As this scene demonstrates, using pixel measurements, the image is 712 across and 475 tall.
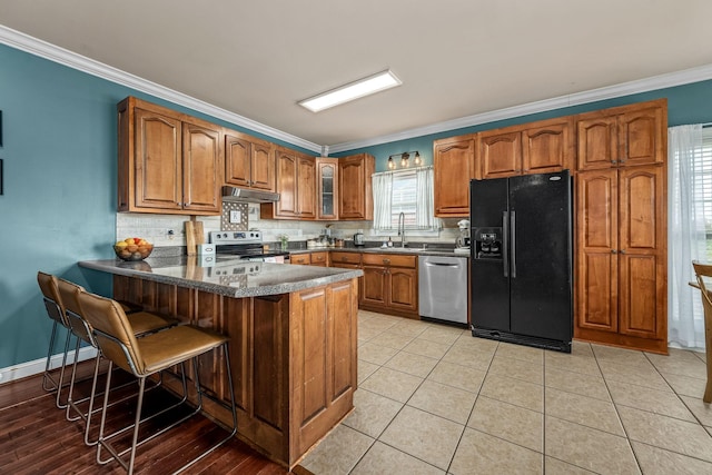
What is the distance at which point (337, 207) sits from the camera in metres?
4.96

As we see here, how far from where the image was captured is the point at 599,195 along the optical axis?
296 cm

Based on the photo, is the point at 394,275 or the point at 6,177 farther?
the point at 394,275

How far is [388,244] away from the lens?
4.77m

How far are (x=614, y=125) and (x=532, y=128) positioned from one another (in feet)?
2.29

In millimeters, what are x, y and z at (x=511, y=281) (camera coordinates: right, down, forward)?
(1622, 465, 3100)

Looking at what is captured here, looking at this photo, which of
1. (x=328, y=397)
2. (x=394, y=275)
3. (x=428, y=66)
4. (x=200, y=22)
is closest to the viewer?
(x=328, y=397)

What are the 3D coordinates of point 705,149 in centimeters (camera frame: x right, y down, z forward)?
(332, -83, 281)

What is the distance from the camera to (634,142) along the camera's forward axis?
282cm

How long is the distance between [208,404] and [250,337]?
25.8 inches

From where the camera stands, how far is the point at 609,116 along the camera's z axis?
2.91 metres

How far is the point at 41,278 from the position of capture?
1948 mm

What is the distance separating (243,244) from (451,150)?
118 inches

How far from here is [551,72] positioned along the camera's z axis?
2.87 meters

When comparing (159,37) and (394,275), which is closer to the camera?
(159,37)

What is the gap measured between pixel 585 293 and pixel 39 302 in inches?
197

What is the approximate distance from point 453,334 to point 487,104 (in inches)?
109

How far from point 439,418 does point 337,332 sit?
2.78 ft

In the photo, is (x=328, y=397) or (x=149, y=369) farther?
(x=328, y=397)

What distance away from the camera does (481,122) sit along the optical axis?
156 inches

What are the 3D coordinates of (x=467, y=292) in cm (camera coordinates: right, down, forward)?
(131, 64, 347)

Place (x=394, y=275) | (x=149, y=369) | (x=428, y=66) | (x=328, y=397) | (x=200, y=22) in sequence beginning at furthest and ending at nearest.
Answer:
1. (x=394, y=275)
2. (x=428, y=66)
3. (x=200, y=22)
4. (x=328, y=397)
5. (x=149, y=369)

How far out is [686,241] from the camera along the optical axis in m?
2.86
